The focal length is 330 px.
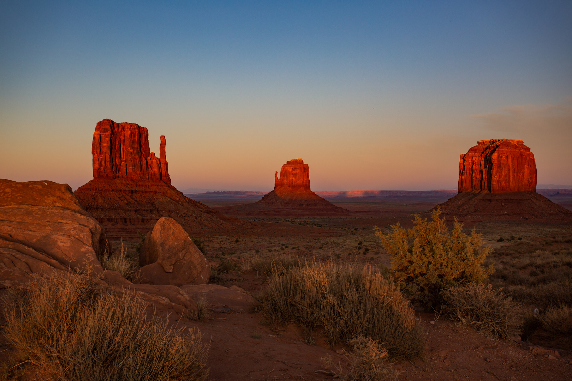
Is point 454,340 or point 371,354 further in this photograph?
point 454,340

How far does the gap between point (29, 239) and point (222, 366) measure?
5.32 meters

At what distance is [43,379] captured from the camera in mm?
2826

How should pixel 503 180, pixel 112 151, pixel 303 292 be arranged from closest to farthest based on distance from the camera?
pixel 303 292 → pixel 112 151 → pixel 503 180

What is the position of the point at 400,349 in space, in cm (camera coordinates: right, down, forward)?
(173, 240, 493)

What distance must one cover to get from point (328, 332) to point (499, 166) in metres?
71.6

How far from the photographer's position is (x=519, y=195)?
61188mm

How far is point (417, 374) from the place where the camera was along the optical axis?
461 cm

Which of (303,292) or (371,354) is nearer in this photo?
(371,354)

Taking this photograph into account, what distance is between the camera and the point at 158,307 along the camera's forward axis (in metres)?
5.45

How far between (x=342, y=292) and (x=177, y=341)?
138 inches

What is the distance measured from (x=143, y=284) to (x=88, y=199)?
144ft

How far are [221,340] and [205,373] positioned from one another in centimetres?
150

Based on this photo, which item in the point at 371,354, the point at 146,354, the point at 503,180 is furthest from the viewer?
the point at 503,180

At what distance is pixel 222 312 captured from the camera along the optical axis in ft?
21.9

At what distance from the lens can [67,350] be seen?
2902 millimetres

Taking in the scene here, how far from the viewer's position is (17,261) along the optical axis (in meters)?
5.37

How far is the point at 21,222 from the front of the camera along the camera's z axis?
7.27 m

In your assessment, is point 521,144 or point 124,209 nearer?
point 124,209

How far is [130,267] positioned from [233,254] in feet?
45.7

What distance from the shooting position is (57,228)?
293 inches

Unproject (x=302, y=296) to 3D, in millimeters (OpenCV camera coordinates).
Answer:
(306, 1971, 6121)

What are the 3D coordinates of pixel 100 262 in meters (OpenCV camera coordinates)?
(-4.13, 1.61, 7.30)
